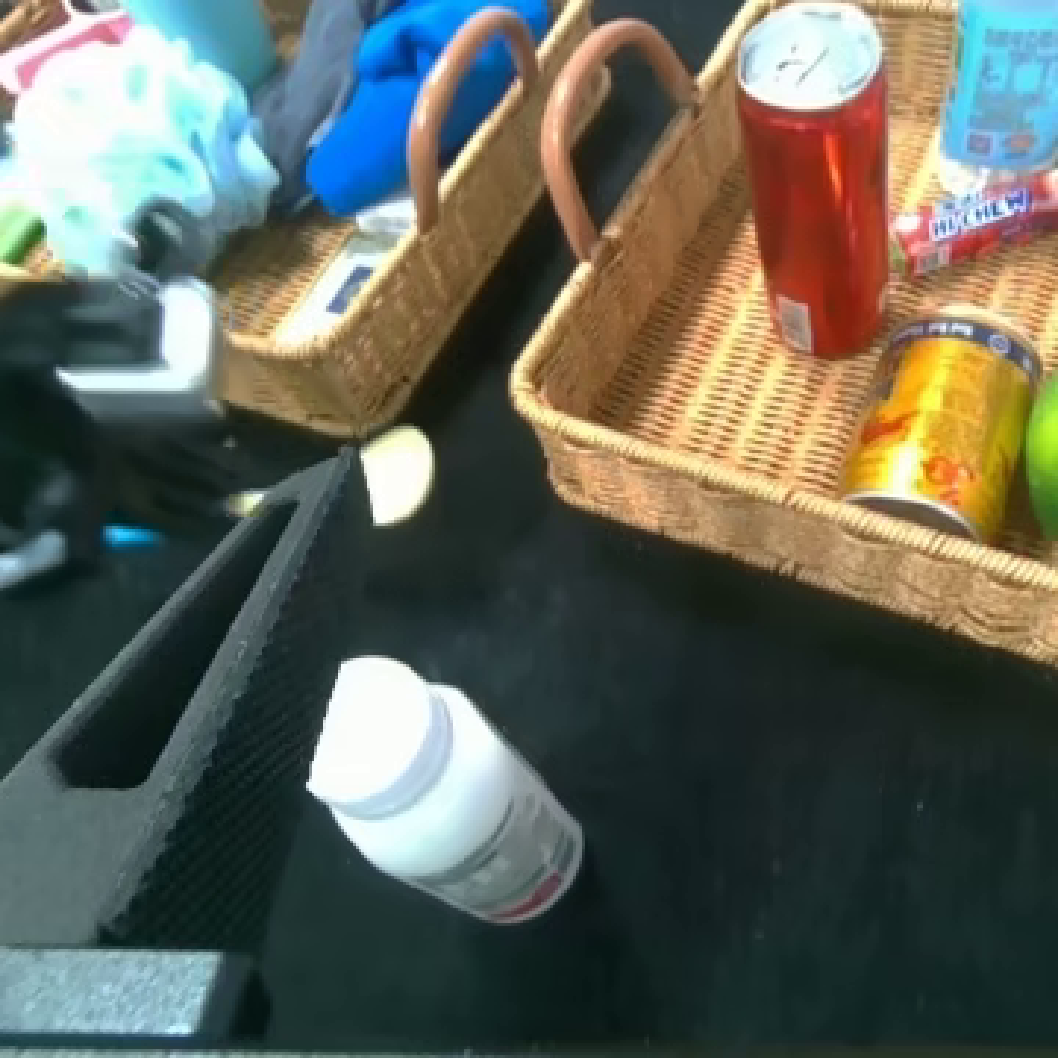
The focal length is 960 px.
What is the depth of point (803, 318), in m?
0.434
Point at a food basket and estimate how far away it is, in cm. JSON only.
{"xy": [695, 421], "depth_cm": 45.7}
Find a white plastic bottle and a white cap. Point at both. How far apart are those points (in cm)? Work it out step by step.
White plastic bottle: at (448, 809), depth ~ 26.5 cm
White cap: at (380, 753), depth ~ 24.3 cm
Gap in the image plane ~ 2.4 cm
Depth gap = 26.5 - 24.3 = 2.2 cm
Total distance = sqrt(gap in the image plane**2 + depth gap**2) = sqrt(2.4**2 + 2.2**2) = 3.3 cm
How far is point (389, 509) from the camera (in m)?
0.468
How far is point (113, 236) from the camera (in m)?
0.490
